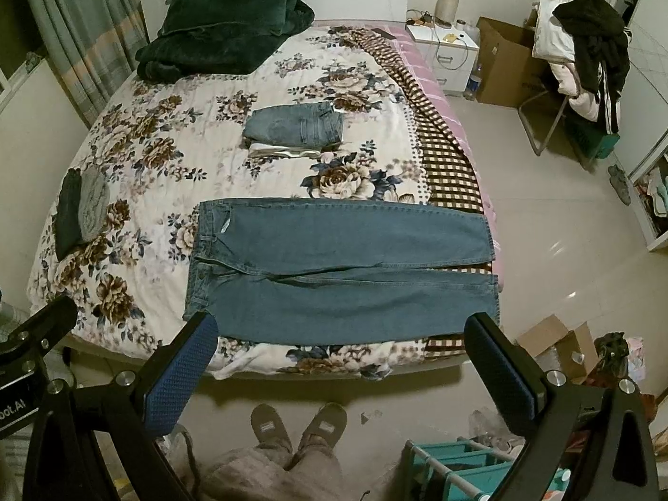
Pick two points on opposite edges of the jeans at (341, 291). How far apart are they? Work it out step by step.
True size: about 40.8 cm
Endpoints: (341, 345), (342, 200)
Size in the image = sqrt((342 - 341)^2 + (345 - 200)^2) = 145 px
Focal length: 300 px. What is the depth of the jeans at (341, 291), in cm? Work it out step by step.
Depth = focal length * true size / size in the image = 300 * 40.8 / 145 = 84.4 cm
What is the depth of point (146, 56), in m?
1.114
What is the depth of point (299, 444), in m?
0.946
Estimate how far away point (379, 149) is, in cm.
98.1
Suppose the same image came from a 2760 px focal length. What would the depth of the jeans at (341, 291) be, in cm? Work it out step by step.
Depth = focal length * true size / size in the image = 2760 * 40.8 / 145 = 776.6 cm
